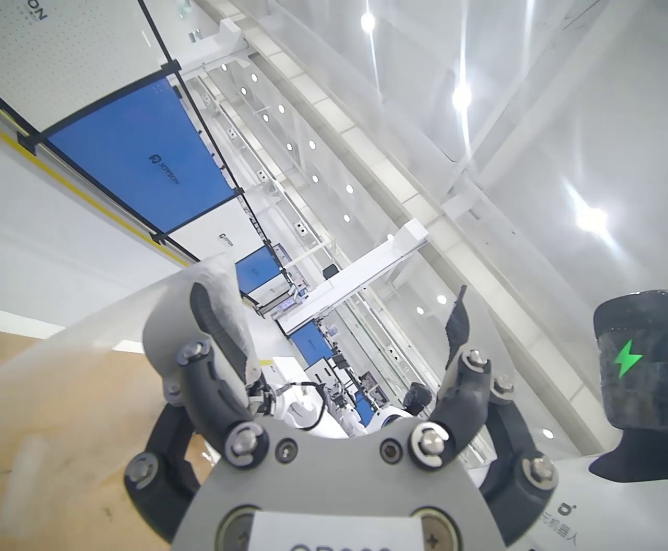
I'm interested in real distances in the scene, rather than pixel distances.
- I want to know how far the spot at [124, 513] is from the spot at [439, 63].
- Roughly 5.79 m
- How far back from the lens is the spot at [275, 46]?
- Roughly 6.74 m
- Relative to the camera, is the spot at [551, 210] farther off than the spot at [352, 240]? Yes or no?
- No
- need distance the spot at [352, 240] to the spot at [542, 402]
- Roughly 5.91 m
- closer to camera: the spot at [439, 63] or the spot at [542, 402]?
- The spot at [439, 63]
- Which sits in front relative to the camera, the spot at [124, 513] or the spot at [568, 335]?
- The spot at [124, 513]
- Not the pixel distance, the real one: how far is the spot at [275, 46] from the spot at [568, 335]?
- Roughly 10.15 m
